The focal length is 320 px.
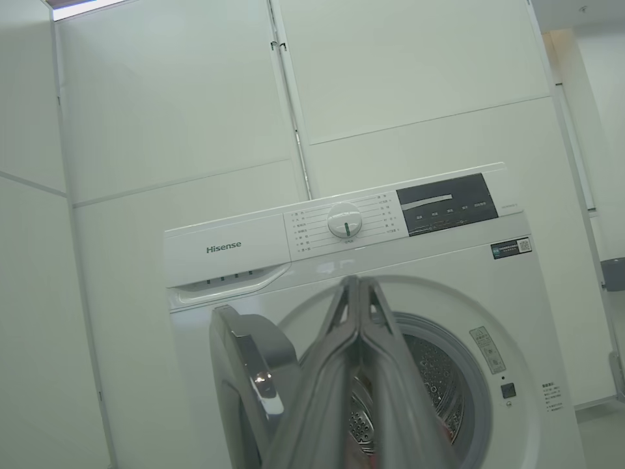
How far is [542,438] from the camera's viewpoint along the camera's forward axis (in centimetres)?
40.6

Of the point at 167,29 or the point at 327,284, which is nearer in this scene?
the point at 327,284

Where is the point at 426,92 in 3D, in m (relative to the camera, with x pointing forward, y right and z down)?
(0.970, 0.360, -0.452)

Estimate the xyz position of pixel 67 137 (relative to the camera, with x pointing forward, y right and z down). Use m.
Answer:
(1.104, -0.801, -0.319)

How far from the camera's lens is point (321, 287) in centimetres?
45.0

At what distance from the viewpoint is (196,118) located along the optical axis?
3.465ft

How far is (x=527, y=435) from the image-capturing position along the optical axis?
1.374 ft

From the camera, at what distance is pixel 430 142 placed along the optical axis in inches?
38.45

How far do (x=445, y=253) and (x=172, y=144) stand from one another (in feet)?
3.098

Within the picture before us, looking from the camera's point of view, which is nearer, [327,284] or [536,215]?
[327,284]

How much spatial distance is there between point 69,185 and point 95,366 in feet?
1.929

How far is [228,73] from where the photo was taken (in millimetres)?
1046

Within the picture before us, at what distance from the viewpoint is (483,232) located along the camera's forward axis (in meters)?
0.438

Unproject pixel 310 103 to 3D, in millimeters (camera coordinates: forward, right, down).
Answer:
(1011, -6, -413)

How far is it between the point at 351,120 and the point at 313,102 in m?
0.134

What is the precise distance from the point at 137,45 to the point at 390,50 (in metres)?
0.830

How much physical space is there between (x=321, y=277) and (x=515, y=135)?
89.9 centimetres

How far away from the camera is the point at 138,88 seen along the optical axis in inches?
42.48

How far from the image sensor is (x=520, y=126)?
3.117 feet

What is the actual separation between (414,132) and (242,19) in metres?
0.673

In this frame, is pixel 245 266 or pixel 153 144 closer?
pixel 245 266
